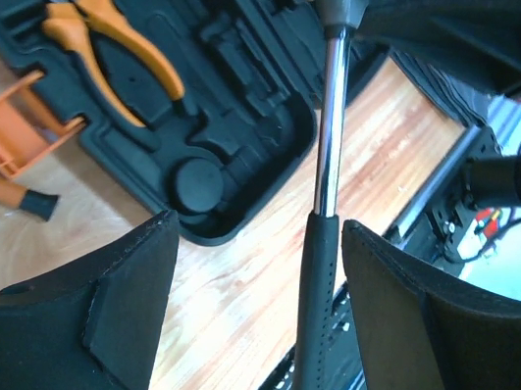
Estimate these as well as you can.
> In normalised coordinates running from -1 at the right edge to +1 at the left edge, is the orange latch's horizontal coordinate positive or negative? Answer in JSON.
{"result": "positive"}
> In photo terms, if a rope tied to the orange latch is pulled leftwards, does the orange latch move away from the centre or toward the centre? Answer in JSON.
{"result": "away from the centre"}
